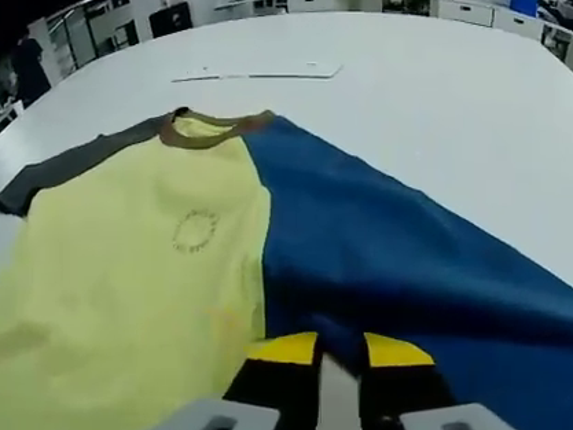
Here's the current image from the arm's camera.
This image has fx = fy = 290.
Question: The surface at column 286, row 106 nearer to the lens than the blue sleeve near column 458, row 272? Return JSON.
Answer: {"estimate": false}

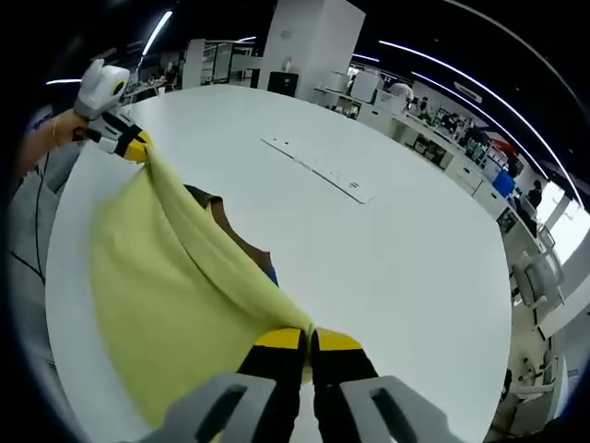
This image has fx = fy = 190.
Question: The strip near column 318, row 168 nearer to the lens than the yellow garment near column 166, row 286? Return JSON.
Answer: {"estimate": false}

